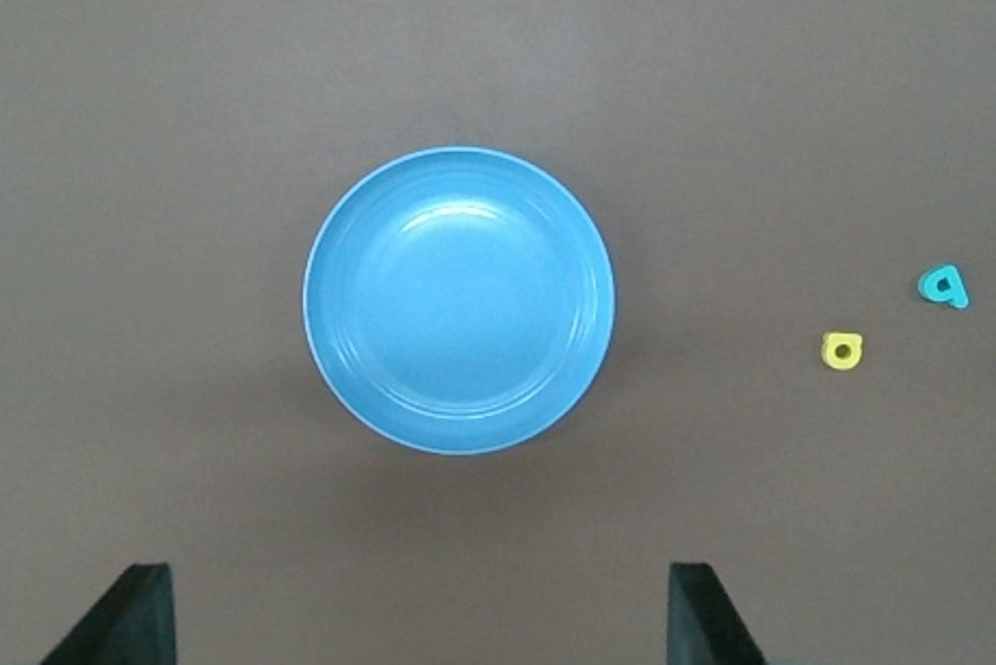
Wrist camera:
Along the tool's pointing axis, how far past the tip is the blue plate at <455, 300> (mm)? Looks like 389 millimetres.
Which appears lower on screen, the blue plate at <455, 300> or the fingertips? In the image, the fingertips appear lower than the blue plate at <455, 300>.
